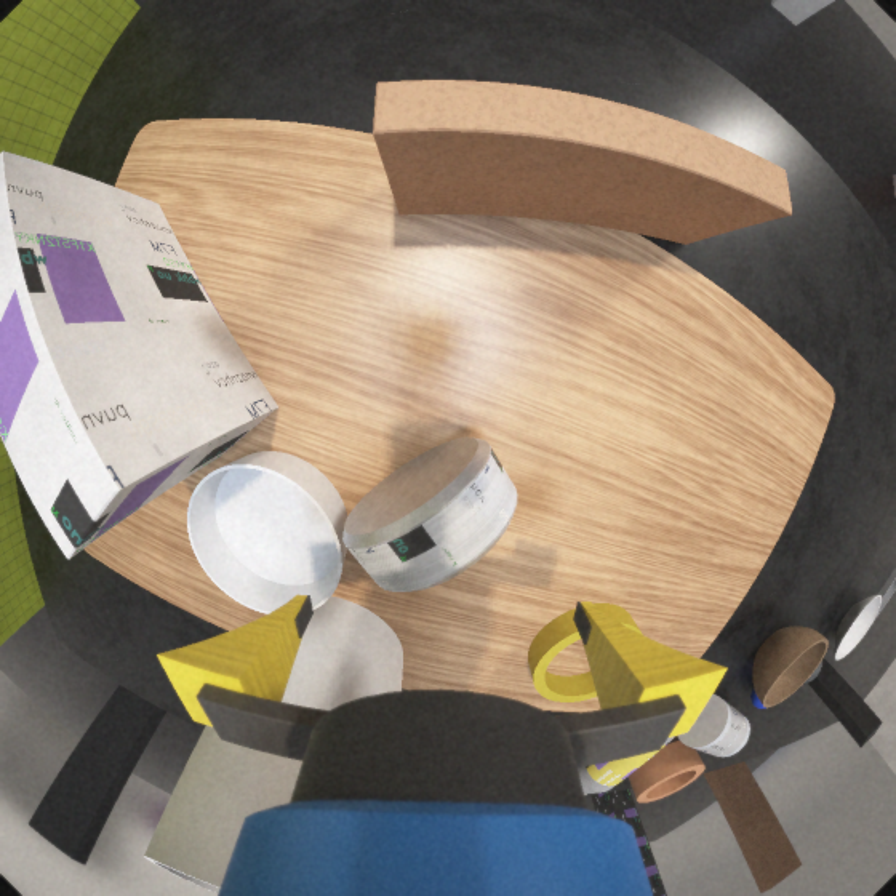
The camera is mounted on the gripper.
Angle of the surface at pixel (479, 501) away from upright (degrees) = 48
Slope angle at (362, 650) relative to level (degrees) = 89
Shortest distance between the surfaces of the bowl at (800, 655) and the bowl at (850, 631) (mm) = 120
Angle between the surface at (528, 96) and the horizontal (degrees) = 0
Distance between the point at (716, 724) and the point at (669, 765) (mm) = 121
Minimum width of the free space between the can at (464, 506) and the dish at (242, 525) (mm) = 10
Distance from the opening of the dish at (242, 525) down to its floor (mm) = 29
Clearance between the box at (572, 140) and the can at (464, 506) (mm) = 120
